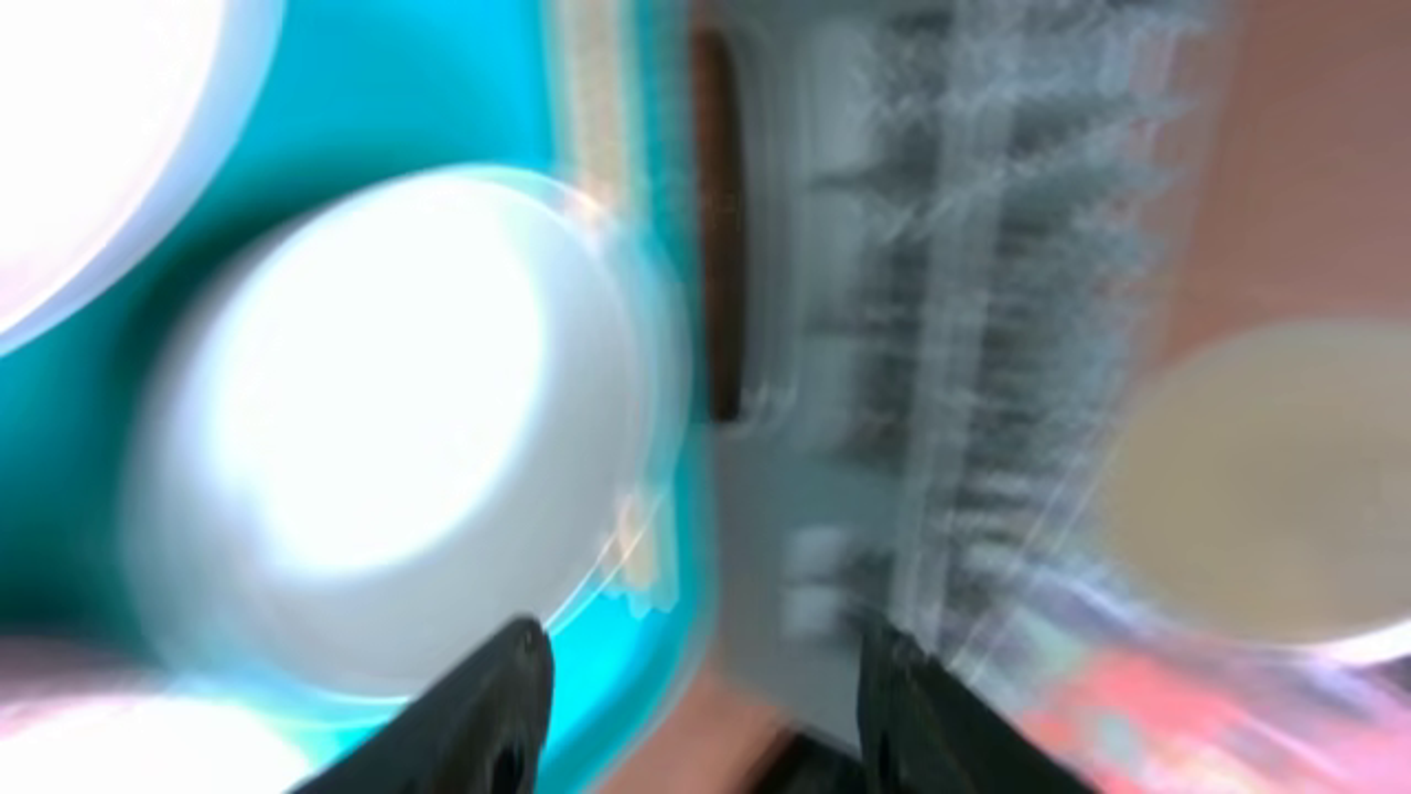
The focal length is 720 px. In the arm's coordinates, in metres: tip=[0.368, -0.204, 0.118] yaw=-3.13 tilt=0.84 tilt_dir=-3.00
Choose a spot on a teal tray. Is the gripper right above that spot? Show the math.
Teal tray: at (408, 84)
Spot straight below the gripper: (331, 419)
Gap right in the image: about 0.031 m
Gap up in the image: about 0.076 m
Image right, in the arm's axes = (cos(yaw), sin(yaw)) = (cos(-3.13), sin(-3.13)) = (-1.000, -0.012)
Image up, in the arm's axes = (-sin(yaw), cos(yaw)) = (0.012, -1.000)
Move = gap right * image right + gap up * image up = 0.031 * (-1.000, -0.012) + 0.076 * (0.012, -1.000) = (-0.030, -0.076) m
New position = tip + move = (0.368, -0.204) + (-0.030, -0.076) = (0.338, -0.280) m
Distance to move = sqrt((-0.030)^2 + (-0.076)^2) = 0.082 m
Lined up (within 0.02 m)? 0.082 >= 0.02, so no
